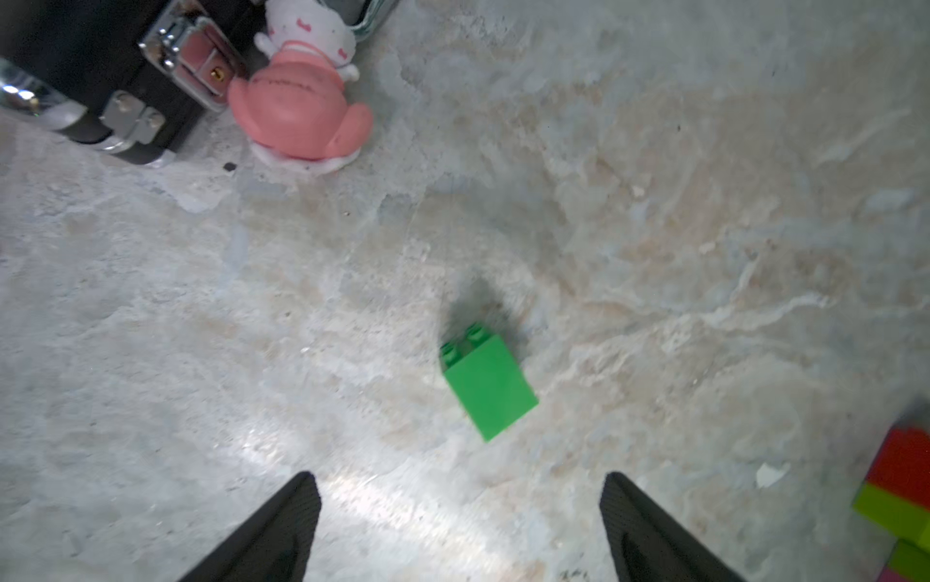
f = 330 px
From where the picture was taken, the green brick is about 153 mm away.
From the hand's current position, the green brick is to the right.
